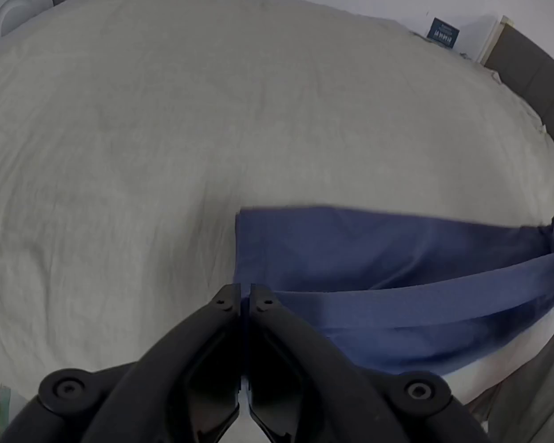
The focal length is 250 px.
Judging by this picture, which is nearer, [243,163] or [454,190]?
[243,163]

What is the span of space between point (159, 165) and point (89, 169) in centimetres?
7.7

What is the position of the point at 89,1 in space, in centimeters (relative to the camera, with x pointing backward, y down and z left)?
(-45.6, -74.3, 63.9)

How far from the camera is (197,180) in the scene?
8.98 inches

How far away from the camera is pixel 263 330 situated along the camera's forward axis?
0.083 metres

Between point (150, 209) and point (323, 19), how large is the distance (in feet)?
2.391

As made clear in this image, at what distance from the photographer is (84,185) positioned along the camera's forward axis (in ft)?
0.642

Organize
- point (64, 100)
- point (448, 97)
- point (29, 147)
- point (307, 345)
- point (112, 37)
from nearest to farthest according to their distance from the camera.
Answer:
point (307, 345) < point (29, 147) < point (64, 100) < point (112, 37) < point (448, 97)

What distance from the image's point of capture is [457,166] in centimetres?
33.6

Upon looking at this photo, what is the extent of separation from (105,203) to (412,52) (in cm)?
85.0

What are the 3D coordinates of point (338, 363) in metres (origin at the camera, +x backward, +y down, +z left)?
(-0.065, 0.041, -0.018)

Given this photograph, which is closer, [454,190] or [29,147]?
[29,147]

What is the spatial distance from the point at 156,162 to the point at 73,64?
30.6 cm

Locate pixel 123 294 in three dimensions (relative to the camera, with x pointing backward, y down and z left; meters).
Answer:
(-0.167, 0.062, 0.116)

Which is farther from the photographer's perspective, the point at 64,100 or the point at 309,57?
the point at 309,57

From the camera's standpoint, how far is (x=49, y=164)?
0.192 meters

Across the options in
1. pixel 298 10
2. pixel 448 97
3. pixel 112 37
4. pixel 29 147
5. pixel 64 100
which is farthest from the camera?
pixel 298 10

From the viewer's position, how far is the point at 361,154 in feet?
0.962

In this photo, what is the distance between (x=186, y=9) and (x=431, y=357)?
800mm

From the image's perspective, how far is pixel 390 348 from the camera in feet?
0.561

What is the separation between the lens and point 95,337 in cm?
14.6

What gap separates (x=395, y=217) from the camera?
0.251 metres

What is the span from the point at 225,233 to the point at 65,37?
23.11 inches
